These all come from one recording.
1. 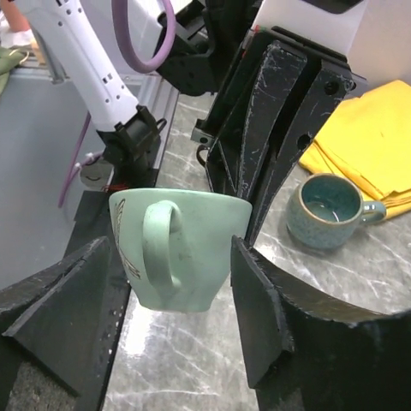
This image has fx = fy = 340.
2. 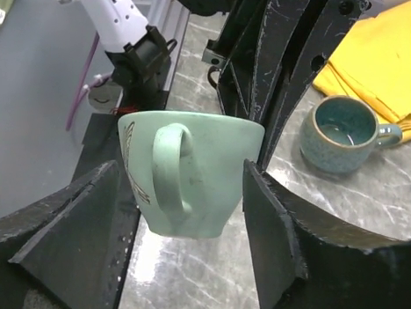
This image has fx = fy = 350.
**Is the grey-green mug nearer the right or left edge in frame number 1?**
right

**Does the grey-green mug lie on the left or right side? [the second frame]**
right

